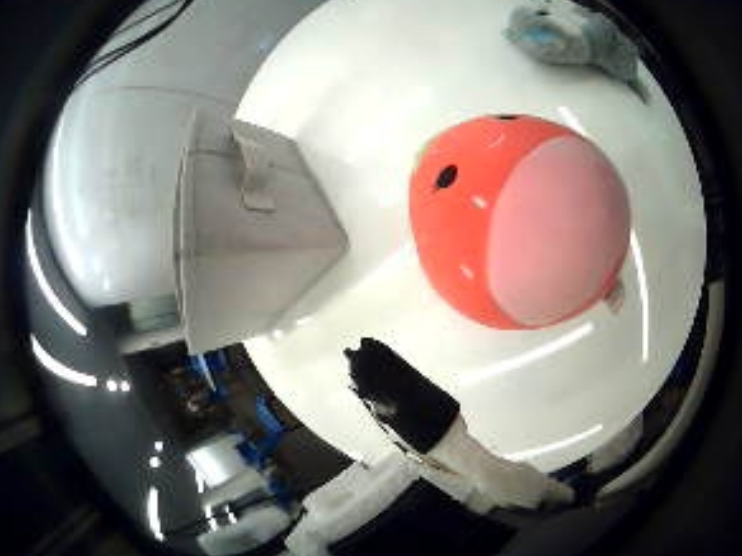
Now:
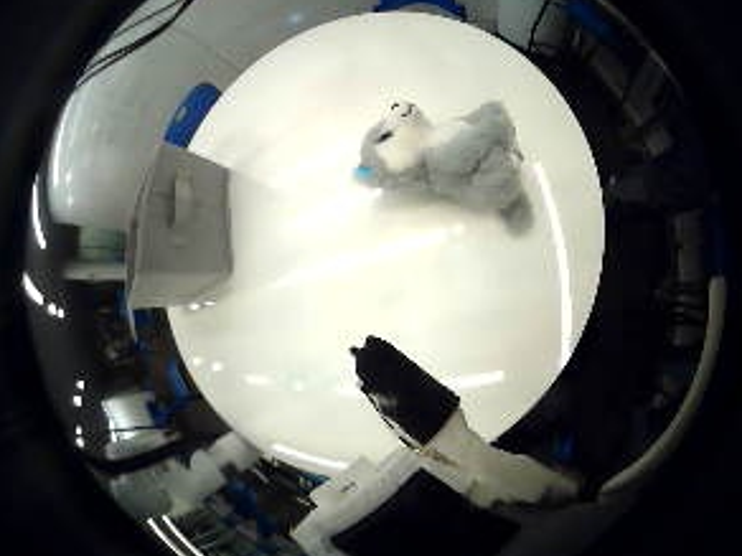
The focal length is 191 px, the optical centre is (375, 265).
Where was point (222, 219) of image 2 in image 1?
[311, 183]
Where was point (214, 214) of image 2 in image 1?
[299, 178]
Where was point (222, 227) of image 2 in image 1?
[315, 191]
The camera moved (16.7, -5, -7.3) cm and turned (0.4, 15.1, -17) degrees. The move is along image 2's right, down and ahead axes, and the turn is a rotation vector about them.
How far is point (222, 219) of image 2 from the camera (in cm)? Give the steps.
Same point in image 1: (311, 183)
Lens distortion: too large to triangulate
Depth ≈ 27.5 cm
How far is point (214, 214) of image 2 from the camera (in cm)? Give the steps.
Same point in image 1: (299, 178)
Lens distortion: too large to triangulate
Depth ≈ 26.1 cm
